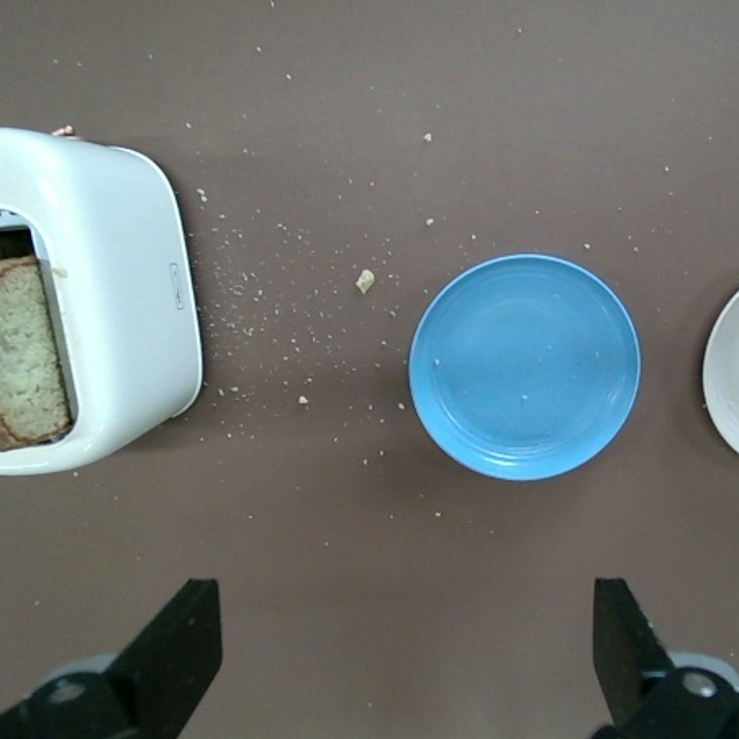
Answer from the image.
claw tip to the white toaster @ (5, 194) distance - 15 in
Own-frame vertical gripper shift toward the blue plate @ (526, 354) - Up
TCP correction for the slice @ (2, 362) - 9 in left, 2 in up
the blue plate lateral position vs fingertips - 3 in right
